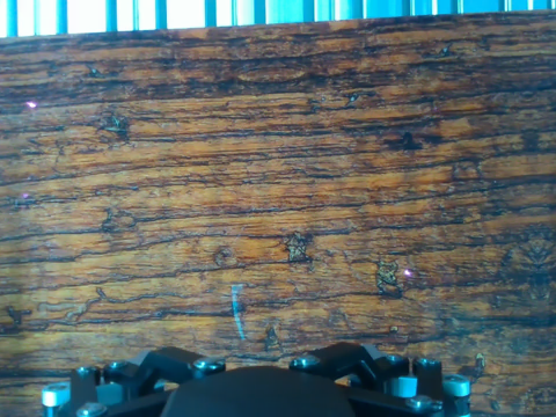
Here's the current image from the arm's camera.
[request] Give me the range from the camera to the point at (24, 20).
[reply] 41.8 cm
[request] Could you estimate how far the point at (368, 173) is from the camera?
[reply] 42.7 cm
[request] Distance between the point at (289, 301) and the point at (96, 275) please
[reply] 15.7 cm
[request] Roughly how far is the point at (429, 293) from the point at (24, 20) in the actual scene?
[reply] 39.4 cm
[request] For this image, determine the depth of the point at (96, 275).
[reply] 42.0 cm
